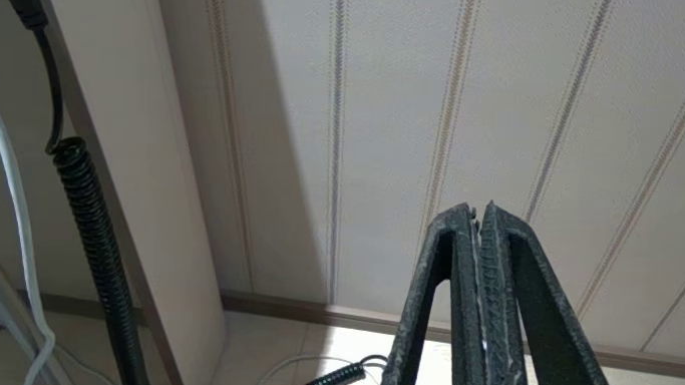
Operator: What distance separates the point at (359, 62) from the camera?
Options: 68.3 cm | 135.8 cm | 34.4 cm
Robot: 68.3 cm
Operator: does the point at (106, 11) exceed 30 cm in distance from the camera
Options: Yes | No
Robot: Yes
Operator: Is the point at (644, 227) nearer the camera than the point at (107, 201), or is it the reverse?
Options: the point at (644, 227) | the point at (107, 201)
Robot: the point at (107, 201)
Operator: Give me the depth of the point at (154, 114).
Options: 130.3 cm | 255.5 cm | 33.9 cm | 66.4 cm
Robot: 66.4 cm
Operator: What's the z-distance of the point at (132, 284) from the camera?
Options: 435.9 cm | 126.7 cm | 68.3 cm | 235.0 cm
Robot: 68.3 cm
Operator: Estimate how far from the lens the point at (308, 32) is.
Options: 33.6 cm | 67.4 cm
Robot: 67.4 cm
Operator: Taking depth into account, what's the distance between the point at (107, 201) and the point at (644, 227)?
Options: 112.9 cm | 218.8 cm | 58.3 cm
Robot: 58.3 cm
